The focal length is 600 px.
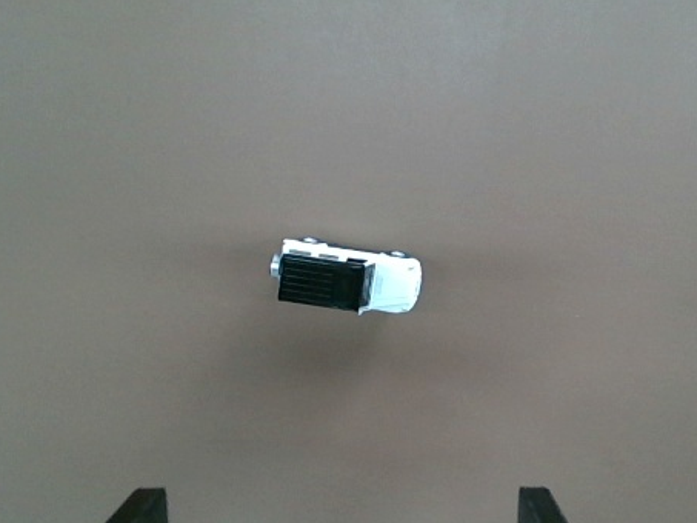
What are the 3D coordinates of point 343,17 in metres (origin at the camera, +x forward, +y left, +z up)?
(0.494, 0.003, 0.200)

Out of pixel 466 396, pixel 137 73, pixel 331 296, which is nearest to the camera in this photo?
pixel 331 296

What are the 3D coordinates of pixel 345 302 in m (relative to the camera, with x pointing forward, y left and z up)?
(0.477, 0.002, -0.033)

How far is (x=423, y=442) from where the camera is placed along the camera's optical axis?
583 mm

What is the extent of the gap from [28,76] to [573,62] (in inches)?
18.14

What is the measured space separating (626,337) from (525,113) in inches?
9.04

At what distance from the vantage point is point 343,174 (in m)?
0.527

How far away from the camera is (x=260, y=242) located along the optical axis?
21.55 inches

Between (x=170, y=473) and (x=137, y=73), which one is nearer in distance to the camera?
(x=137, y=73)

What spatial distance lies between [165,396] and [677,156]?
0.522 metres

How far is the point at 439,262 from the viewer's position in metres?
0.539

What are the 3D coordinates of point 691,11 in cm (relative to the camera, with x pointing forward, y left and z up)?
(47.1, -28.0, 20.4)

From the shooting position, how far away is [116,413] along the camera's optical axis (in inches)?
23.53

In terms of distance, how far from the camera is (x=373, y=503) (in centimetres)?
60.4

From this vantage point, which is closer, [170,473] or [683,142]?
[683,142]

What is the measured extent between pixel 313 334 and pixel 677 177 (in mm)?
356

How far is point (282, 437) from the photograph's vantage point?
1.945 ft

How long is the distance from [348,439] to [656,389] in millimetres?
302

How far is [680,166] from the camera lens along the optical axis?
502 mm

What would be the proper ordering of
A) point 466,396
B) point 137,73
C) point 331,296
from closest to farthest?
point 331,296, point 137,73, point 466,396

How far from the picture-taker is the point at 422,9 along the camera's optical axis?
0.488 meters

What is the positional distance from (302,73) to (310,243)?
0.144 m
